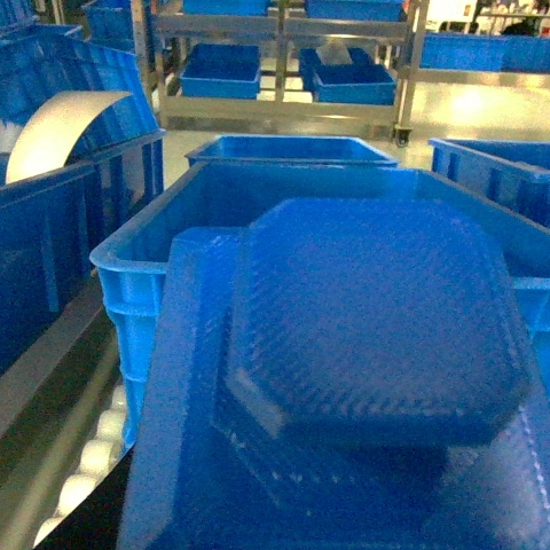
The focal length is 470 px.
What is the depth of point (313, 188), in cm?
66.4
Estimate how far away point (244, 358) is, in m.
0.071
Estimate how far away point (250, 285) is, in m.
0.082
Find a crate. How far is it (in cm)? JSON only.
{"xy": [243, 149], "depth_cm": 106.5}
